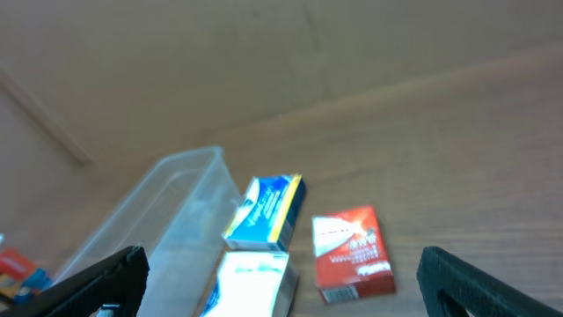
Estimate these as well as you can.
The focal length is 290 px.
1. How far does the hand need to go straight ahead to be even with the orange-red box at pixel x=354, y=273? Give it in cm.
~12.3 cm
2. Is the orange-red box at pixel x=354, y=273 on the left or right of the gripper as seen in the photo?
Right
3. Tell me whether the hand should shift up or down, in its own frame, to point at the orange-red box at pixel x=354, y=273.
Down
